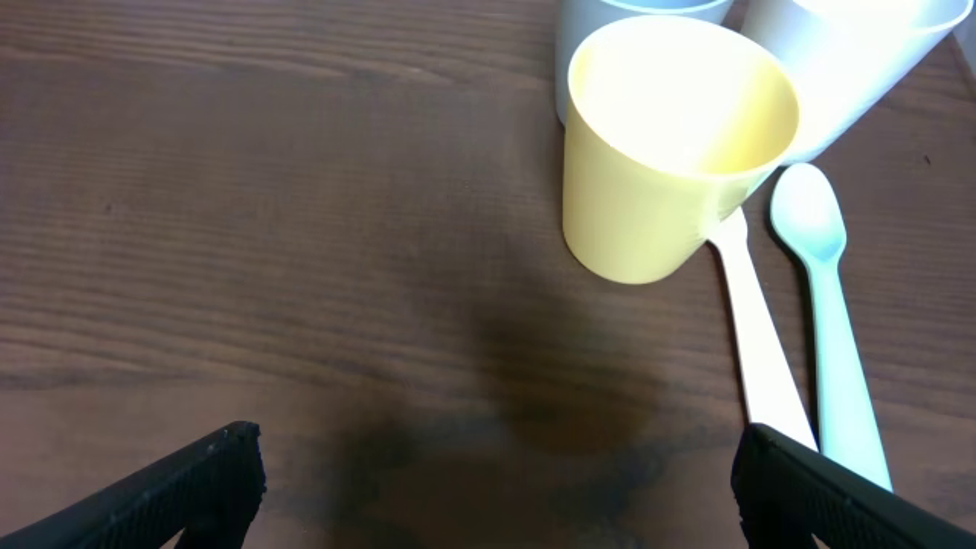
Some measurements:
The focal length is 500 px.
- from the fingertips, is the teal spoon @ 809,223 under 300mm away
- Yes
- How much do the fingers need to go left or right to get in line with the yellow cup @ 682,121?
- Taken left-right from the claw, the yellow cup @ 682,121 is located 8.0cm to the right.
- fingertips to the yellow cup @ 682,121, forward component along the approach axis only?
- Counting only the direction the gripper points, the yellow cup @ 682,121 is ahead of the jaw tips by 14.0cm.
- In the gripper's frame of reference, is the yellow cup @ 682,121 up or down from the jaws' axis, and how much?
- In the tool frame, the vertical correction needed to align with the yellow cup @ 682,121 is 4.0cm up.
